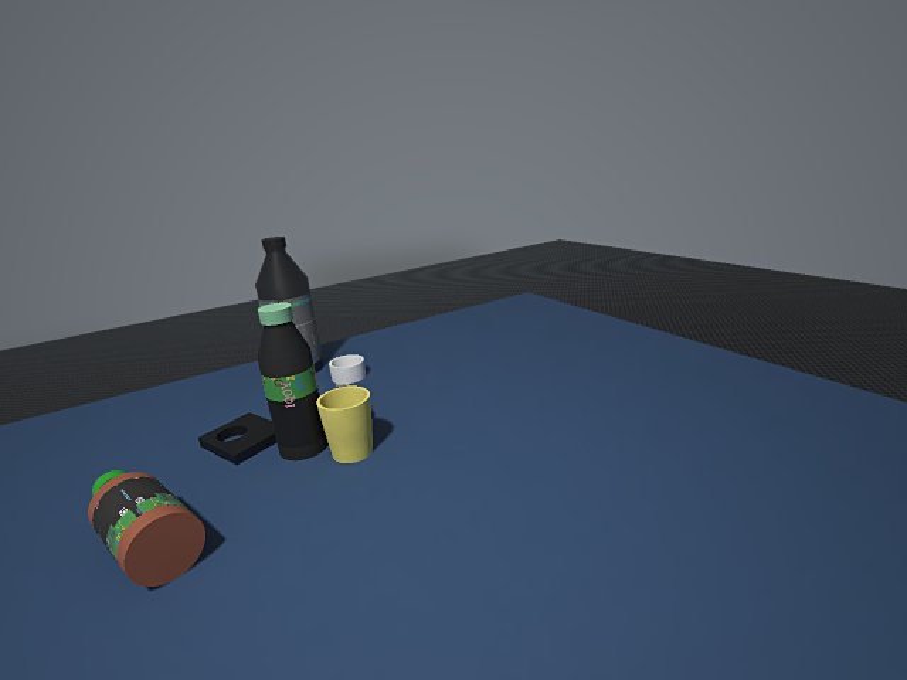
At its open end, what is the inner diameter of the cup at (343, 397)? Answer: Around 0.045 metres.
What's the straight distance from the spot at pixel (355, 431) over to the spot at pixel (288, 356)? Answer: Around 0.094 metres.
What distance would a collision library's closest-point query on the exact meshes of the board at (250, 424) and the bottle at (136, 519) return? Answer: Around 0.075 metres.
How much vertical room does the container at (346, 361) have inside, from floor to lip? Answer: Around 0.018 metres.
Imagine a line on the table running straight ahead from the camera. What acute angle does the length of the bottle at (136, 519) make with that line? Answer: Around 47°.
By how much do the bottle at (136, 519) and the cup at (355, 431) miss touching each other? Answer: Around 0.131 metres.
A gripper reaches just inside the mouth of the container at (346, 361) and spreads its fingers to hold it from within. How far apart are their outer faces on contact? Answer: Around 0.040 metres.
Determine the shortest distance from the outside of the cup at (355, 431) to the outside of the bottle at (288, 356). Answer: Around 0.006 metres.
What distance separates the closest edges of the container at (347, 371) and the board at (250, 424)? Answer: Around 0.118 metres.
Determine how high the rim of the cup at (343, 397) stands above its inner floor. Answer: Around 0.059 metres.
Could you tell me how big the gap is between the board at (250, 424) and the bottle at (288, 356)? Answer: Around 0.009 metres.
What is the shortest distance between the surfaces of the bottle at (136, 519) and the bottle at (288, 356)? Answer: Around 0.106 metres.
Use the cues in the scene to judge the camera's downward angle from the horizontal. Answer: Around 20°.
